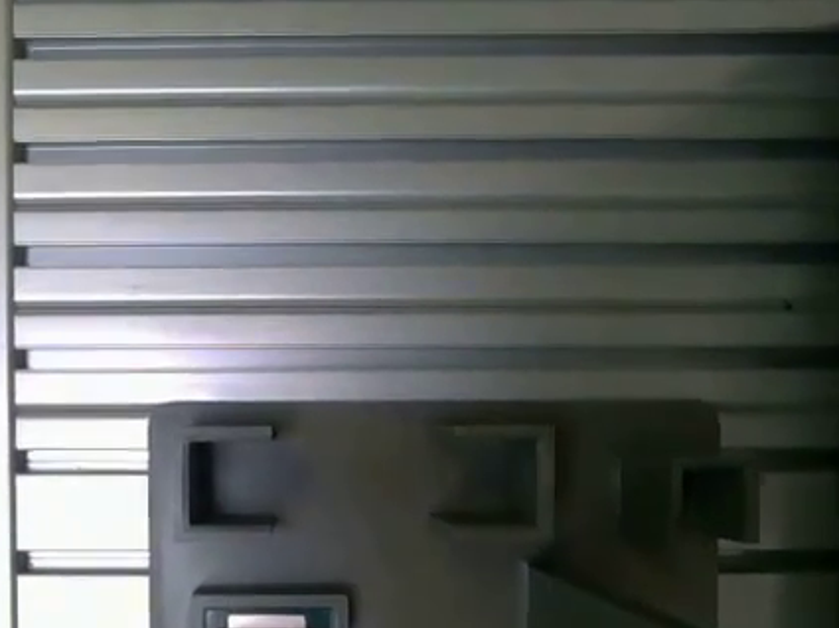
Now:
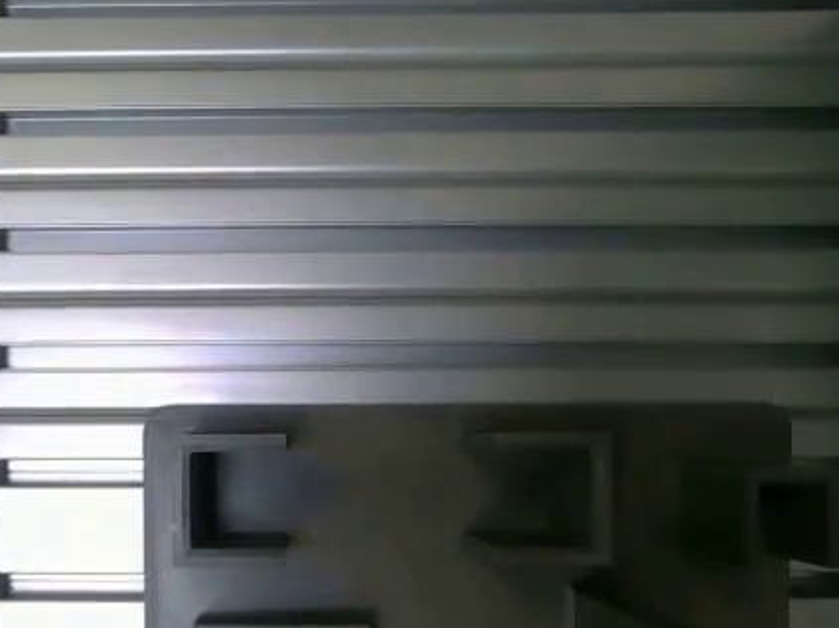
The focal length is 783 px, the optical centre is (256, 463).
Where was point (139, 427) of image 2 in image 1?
[144, 421]
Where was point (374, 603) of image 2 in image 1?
[351, 575]
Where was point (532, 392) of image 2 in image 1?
[491, 390]
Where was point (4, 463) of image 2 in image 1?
[25, 453]
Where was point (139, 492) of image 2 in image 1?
[144, 479]
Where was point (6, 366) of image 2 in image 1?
[27, 367]
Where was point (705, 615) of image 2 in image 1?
[644, 587]
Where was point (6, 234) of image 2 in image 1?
[27, 250]
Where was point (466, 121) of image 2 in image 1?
[433, 151]
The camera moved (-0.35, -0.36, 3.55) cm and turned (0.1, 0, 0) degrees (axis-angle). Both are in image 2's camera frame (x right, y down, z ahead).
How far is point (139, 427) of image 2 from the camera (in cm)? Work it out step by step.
Match in image 1: (144, 421)
Lens distortion: small
Corrected for the turn = (144, 421) rotated by (-0.1, 0, 0) degrees = (144, 422)
Disparity in x = 144 - 139 = 5 px, too small to triangulate
Estimated depth ~ 26.8 cm
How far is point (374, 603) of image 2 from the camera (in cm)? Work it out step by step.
Match in image 1: (351, 575)
Lens distortion: small
Corrected for the turn = (351, 575) rotated by (-0.1, 0, 0) degrees = (351, 576)
Disparity in y = 576 - 603 = -27 px
Pixels from centre = 576 - 463 = 113 px
Depth = (focal length * move down - pixels from centre * move ahead) / disparity = (783 * (-0.36) - 113 * 3.55) / (-27) = (-281.88 - 401.15) / (-27) = -683.03 / (-27) = 25.3 cm
